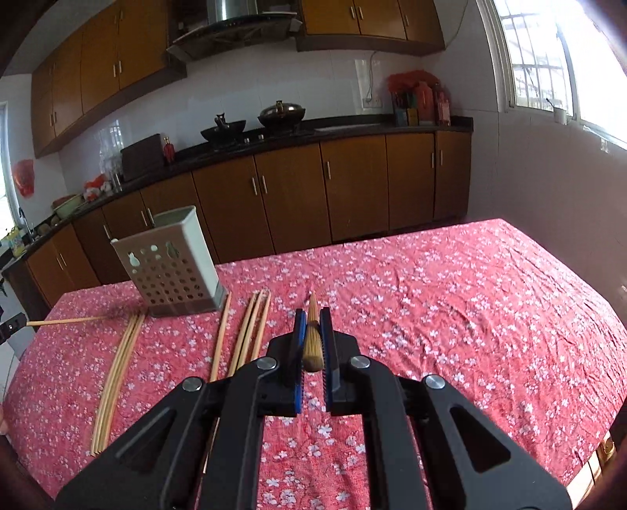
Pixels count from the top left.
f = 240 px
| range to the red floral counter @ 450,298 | 0.28 meters. |
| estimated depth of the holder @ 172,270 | 0.28 meters. |
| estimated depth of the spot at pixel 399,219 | 1.57 meters. |
